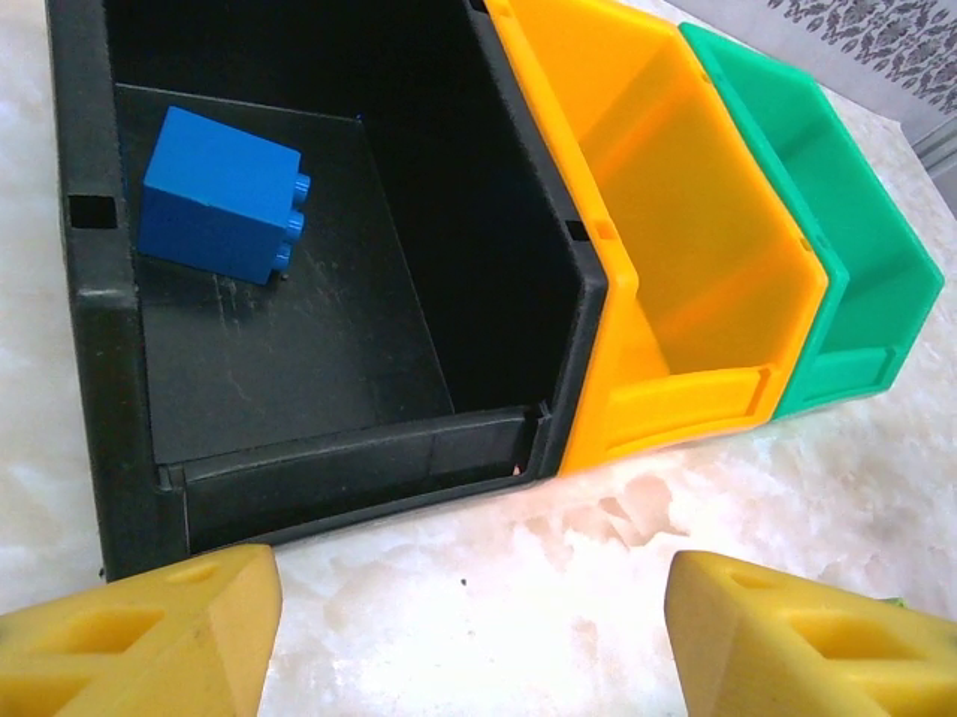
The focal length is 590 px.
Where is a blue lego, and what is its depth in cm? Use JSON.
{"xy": [225, 190], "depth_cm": 16.5}
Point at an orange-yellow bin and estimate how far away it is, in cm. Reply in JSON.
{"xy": [715, 277], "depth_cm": 25.3}
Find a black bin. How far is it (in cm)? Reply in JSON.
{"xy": [407, 374], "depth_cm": 20.5}
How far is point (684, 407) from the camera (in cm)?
21.1
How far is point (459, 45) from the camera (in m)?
0.189
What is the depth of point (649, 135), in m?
0.274
